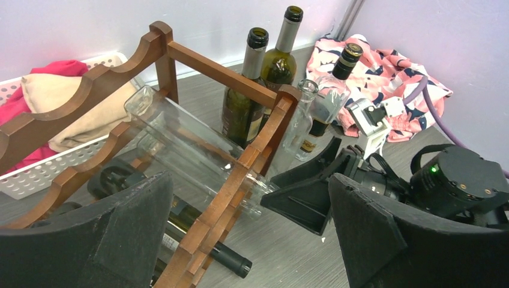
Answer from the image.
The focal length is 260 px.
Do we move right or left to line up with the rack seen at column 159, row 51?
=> Measured against the claw, the rack seen at column 159, row 51 lies left.
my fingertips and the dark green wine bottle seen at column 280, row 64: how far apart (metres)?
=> The gap from the gripper tips to the dark green wine bottle seen at column 280, row 64 is around 0.356 m.
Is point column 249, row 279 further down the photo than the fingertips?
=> Yes.
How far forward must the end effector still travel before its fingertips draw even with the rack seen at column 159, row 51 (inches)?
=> Measured along the approach axis, the fingertips are short of the rack seen at column 159, row 51 by 10.3 in.
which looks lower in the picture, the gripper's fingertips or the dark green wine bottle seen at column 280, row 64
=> In the picture, the gripper's fingertips appear lower than the dark green wine bottle seen at column 280, row 64.
